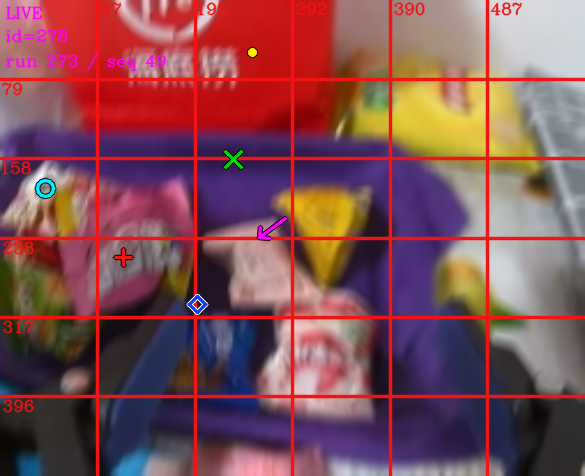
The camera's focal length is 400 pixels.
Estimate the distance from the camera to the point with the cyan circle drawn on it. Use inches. 9.3 in
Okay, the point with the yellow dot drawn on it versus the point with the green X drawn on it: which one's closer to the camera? The point with the yellow dot drawn on it
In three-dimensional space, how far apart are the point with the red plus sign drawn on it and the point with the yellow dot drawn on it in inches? 6.1 in
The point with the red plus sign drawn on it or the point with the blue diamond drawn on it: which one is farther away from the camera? The point with the blue diamond drawn on it
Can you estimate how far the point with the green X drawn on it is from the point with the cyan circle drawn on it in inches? 5.7 in
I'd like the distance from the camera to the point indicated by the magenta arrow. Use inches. 10.2 in
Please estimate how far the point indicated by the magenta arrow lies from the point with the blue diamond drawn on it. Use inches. 2.3 in
